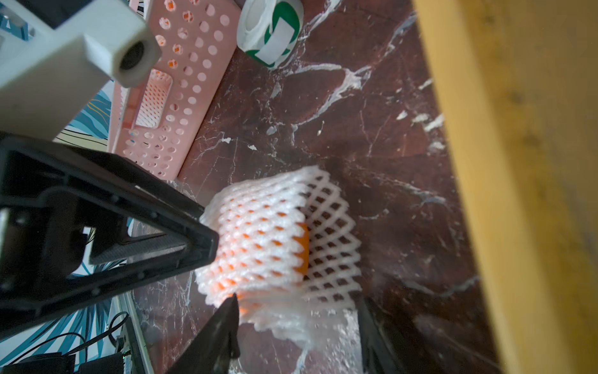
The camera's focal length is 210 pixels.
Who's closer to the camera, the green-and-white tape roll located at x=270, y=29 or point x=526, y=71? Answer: point x=526, y=71
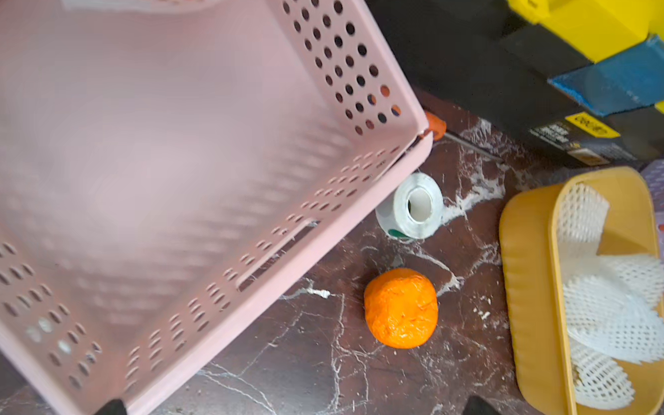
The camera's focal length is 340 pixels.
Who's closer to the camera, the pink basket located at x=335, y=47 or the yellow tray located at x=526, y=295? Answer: pink basket
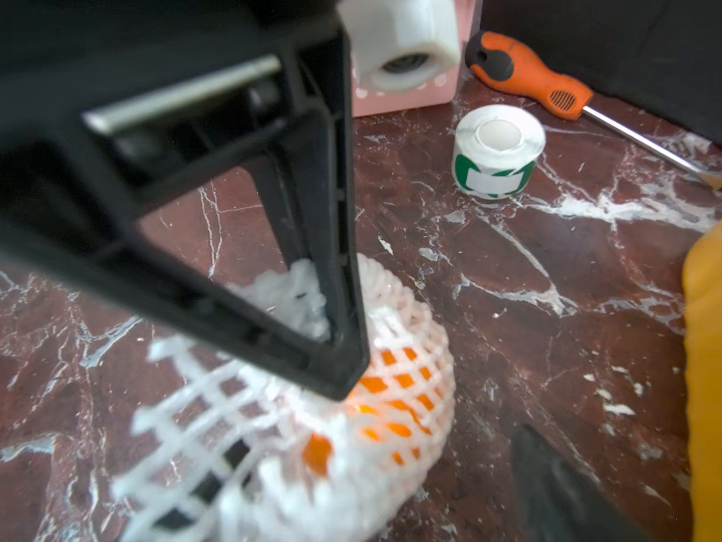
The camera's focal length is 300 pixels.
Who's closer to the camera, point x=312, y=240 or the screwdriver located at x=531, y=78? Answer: point x=312, y=240
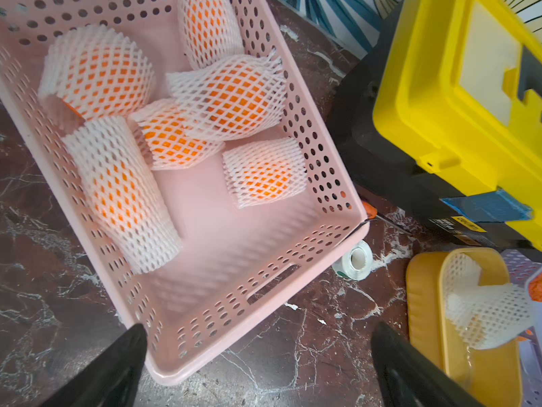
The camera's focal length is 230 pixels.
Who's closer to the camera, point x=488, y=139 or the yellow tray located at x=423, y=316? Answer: point x=488, y=139
